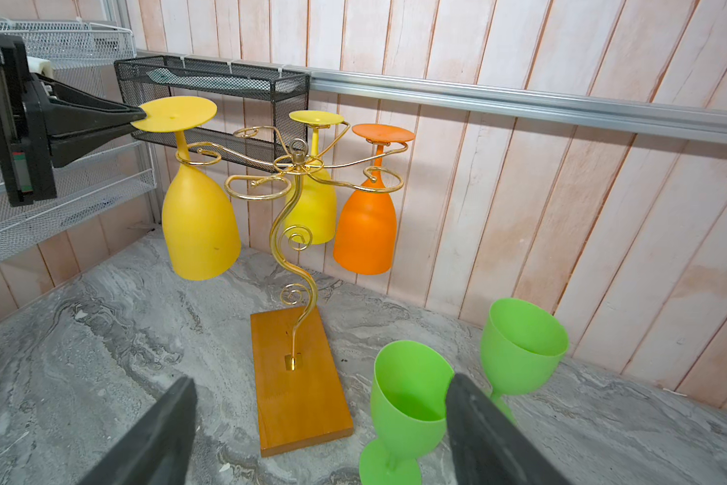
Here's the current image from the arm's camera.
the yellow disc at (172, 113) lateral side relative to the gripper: left
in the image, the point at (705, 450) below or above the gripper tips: below
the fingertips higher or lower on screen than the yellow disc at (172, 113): lower
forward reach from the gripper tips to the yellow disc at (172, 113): 23.5 centimetres
